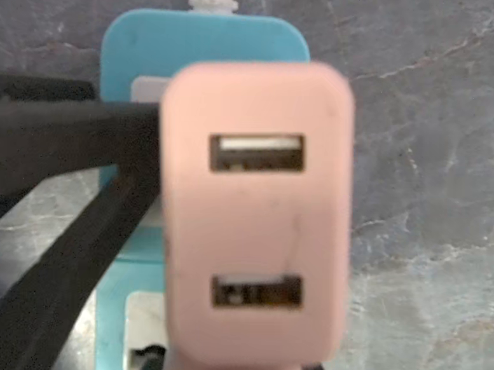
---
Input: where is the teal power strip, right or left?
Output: Left
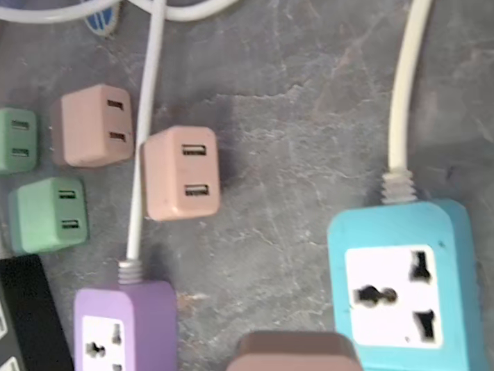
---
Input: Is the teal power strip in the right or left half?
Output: Right
